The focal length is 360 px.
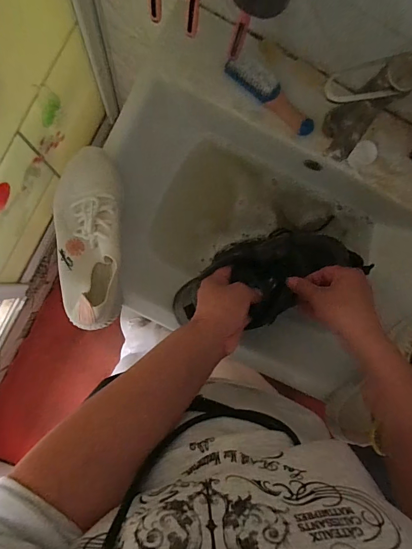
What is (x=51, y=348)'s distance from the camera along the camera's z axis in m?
1.35

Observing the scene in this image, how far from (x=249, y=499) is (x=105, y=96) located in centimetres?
95.1

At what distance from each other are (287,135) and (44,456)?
542 millimetres

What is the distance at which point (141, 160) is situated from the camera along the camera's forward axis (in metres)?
0.64

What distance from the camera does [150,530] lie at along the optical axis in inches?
7.83

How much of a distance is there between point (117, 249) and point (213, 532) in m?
0.35

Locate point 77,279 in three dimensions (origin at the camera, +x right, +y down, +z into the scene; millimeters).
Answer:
(-177, 7, 501)

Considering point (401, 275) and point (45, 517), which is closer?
point (45, 517)

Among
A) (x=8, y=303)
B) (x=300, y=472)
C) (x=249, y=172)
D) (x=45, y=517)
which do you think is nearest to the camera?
(x=45, y=517)

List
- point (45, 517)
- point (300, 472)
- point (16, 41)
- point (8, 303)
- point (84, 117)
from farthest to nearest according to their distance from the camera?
point (8, 303)
point (84, 117)
point (16, 41)
point (300, 472)
point (45, 517)

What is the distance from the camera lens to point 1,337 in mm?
1138

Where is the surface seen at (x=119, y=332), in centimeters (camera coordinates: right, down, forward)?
(-31.9, 21.5, 134.6)

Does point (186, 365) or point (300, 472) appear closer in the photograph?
point (300, 472)

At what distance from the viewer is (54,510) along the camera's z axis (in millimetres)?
238

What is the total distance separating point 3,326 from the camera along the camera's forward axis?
1126 millimetres

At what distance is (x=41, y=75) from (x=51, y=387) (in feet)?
3.60

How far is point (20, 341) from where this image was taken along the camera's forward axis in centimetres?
133.0

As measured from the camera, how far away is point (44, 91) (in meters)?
0.68

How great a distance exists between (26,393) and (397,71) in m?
1.46

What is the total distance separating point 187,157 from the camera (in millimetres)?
650

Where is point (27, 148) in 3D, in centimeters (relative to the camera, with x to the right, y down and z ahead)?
(-35.1, -24.8, 71.7)

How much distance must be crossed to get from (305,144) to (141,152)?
27.7 centimetres

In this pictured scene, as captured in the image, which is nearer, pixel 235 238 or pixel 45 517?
pixel 45 517
